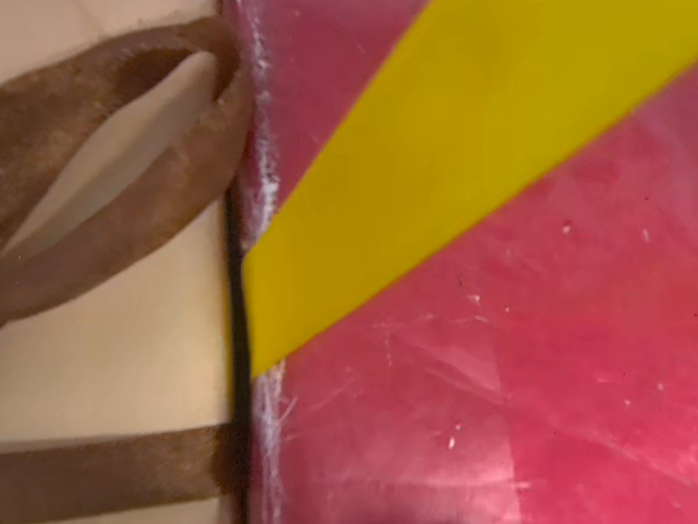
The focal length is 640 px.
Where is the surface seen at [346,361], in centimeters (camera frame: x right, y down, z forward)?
(0.1, 1.5, 10.8)

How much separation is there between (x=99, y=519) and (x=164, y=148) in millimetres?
57

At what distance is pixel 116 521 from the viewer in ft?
0.360

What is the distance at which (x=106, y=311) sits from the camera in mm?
116

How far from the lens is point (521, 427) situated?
10.9cm

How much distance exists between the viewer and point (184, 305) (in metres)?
0.117

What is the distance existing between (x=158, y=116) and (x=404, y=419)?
0.217 feet

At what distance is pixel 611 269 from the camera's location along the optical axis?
11.7 cm

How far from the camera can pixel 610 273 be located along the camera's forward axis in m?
0.117

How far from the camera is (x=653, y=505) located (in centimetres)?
10.9

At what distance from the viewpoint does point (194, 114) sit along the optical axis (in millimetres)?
123

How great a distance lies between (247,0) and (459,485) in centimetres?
8.7

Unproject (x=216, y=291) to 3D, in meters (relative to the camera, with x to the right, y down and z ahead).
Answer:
(-0.021, 0.005, 0.118)

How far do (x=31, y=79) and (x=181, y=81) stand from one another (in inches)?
0.90

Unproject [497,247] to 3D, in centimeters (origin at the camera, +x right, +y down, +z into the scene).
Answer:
(2.8, -0.3, 11.5)

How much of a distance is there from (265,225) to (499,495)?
58 mm

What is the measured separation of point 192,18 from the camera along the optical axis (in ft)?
0.411
